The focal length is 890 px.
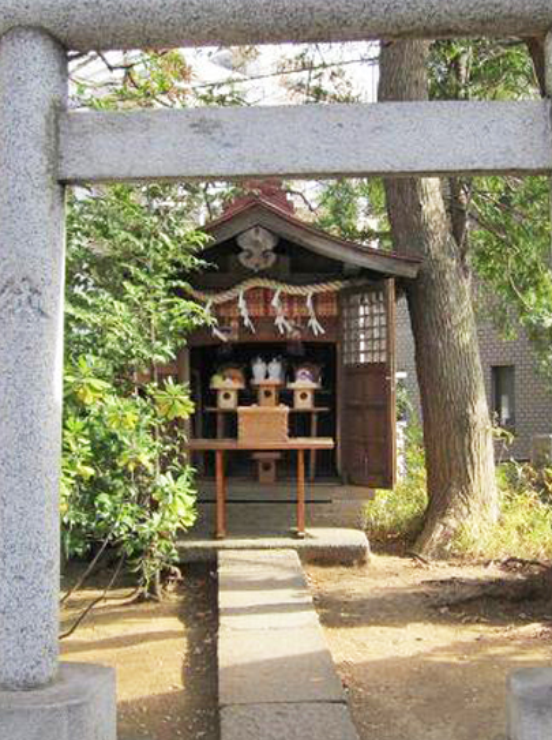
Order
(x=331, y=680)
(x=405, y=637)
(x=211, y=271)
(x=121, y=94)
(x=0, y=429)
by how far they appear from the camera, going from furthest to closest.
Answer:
1. (x=211, y=271)
2. (x=121, y=94)
3. (x=405, y=637)
4. (x=331, y=680)
5. (x=0, y=429)

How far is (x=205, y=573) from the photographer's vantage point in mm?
8615

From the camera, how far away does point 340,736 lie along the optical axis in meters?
4.39

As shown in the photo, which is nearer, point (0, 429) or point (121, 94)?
point (0, 429)

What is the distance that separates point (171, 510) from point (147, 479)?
0.39 meters

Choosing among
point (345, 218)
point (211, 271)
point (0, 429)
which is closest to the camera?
point (0, 429)

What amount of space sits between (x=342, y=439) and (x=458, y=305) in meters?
2.00

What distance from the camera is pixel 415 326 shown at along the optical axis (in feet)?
32.9

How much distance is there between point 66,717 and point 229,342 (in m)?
6.52

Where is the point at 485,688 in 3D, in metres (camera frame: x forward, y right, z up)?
(5.50, 1.32, -2.00)

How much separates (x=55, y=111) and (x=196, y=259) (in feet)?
14.6

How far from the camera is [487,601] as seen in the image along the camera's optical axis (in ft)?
24.6

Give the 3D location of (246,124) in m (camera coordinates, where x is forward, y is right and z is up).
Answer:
(3.89, -0.13, 1.07)

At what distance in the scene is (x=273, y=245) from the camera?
366 inches

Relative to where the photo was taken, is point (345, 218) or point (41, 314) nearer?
point (41, 314)

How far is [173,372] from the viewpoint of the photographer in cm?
947

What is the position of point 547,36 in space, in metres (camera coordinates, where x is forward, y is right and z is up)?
(3.94, 1.20, 1.48)

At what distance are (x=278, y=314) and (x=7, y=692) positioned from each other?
6291 millimetres

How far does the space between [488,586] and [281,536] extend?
2267 millimetres

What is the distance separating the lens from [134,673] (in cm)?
596

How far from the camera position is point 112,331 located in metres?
7.22

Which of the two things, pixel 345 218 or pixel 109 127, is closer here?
pixel 109 127

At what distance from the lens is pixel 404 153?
385 centimetres
